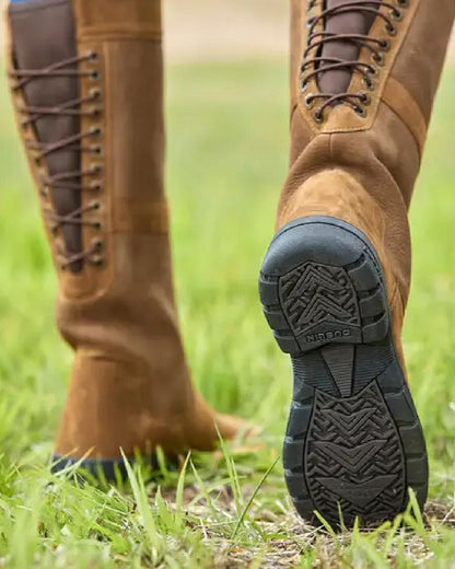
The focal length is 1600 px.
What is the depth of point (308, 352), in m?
1.29
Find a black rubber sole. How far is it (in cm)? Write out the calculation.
Location: (340, 375)
Endpoints: (310, 218), (369, 522)
Apparent size = sqrt((369 - 310)^2 + (522 - 218)^2) = 310 px
True size ≈ 25.0 cm
Distance = focal length * true size / apparent size = 1600 * 25.0 / 310 = 129.0 cm
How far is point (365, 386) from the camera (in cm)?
129.1
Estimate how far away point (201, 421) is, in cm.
167.2
